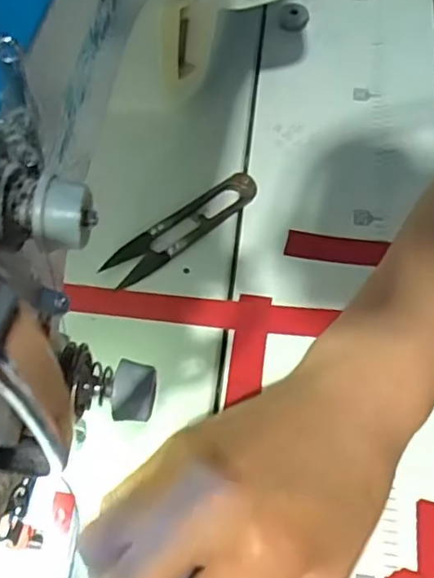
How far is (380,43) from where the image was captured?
42.9 centimetres

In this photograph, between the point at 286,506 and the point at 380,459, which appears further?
the point at 380,459

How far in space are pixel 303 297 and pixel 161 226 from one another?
0.291ft

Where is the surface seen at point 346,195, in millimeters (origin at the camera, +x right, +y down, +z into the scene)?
(76, -55, 363)

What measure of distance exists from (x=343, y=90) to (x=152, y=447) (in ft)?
0.861

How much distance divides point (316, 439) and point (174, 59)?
227 millimetres

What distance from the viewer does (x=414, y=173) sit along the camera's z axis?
373 mm

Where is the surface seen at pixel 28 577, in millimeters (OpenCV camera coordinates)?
(-82, 126, 258)

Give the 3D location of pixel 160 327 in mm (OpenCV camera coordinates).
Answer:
(-30, 20, 316)

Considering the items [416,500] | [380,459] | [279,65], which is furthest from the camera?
[279,65]

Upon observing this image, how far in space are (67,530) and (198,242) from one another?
163 millimetres

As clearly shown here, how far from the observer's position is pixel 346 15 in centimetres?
43.7

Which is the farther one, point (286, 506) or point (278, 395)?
point (278, 395)

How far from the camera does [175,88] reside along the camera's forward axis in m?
0.366

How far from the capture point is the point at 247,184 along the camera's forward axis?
1.169 ft

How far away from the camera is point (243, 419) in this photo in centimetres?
24.5

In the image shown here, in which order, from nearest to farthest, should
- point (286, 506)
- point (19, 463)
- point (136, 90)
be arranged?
point (19, 463) < point (286, 506) < point (136, 90)

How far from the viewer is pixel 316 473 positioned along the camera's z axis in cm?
21.7

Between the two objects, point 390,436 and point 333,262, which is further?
point 333,262

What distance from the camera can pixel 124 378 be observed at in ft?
0.553

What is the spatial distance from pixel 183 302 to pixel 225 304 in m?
0.023

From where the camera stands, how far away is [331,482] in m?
0.217

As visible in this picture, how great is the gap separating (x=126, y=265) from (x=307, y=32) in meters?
0.221
